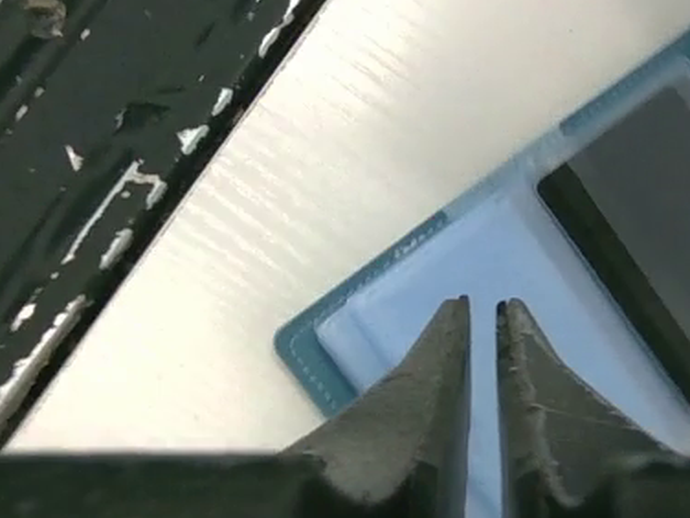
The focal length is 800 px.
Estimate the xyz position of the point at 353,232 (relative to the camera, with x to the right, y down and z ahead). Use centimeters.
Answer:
(0.3, -0.7, 22.0)

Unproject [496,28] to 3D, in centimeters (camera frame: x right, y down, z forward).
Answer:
(4.4, -6.7, 22.5)

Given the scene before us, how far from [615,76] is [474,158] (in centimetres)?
5.1

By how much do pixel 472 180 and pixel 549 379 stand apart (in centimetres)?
13.0

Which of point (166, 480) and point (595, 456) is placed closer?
point (166, 480)

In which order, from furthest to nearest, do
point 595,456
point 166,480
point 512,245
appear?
point 512,245 > point 595,456 > point 166,480

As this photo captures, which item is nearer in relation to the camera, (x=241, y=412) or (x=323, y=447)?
(x=323, y=447)

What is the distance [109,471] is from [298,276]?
182 millimetres

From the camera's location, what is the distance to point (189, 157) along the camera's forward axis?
0.217 metres

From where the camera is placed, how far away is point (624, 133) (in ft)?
0.718

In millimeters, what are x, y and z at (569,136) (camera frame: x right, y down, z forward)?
(64, -35, 219)

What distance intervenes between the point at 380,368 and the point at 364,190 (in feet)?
0.160

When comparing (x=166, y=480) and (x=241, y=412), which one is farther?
(x=241, y=412)

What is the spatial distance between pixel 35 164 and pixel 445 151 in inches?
4.12

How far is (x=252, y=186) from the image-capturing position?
21.9cm

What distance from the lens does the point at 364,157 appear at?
22.1 cm

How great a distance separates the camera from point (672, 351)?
218 millimetres

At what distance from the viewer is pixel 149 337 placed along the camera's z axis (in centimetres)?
21.6

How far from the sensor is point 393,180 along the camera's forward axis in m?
0.221

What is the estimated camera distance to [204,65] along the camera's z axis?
0.217 metres

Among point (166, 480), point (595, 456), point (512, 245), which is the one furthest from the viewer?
point (512, 245)

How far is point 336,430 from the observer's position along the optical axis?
3.48 inches

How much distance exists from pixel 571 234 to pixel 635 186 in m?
0.024
